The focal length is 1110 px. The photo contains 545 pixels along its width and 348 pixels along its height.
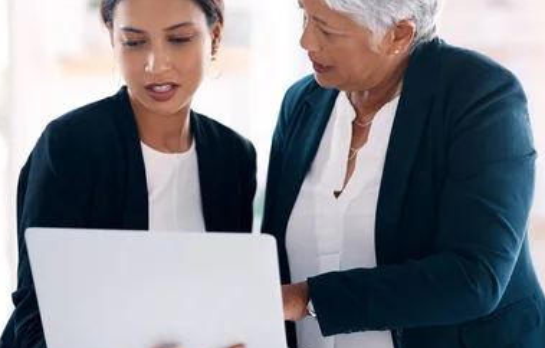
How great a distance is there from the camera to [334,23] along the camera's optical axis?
1.78m

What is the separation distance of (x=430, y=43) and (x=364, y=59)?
0.40 ft

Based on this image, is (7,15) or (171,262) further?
(7,15)

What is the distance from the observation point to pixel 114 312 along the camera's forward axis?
157 cm

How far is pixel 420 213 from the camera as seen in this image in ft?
5.75

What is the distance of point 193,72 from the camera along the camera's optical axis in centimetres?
183

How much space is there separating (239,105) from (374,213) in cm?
250

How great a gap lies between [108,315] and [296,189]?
1.49 feet

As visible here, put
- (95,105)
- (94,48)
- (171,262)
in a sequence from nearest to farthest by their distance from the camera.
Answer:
(171,262)
(95,105)
(94,48)

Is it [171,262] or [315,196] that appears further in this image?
[315,196]

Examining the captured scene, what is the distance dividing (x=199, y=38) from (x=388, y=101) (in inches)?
13.2

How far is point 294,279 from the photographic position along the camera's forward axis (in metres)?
1.89

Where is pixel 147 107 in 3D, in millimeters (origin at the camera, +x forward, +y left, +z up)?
(1834, 204, 109)

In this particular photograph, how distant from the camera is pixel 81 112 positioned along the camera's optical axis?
179 cm

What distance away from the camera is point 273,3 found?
4146 mm

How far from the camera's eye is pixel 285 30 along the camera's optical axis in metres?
4.16

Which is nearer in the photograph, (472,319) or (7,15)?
(472,319)

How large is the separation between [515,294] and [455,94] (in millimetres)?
337

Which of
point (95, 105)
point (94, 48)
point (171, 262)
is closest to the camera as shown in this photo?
point (171, 262)

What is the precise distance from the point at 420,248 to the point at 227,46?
2.37 m

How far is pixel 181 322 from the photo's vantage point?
157 centimetres

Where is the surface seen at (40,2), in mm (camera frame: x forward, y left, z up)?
(4201, 862, 641)

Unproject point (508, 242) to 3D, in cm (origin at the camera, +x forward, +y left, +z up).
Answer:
(169, -36, -10)
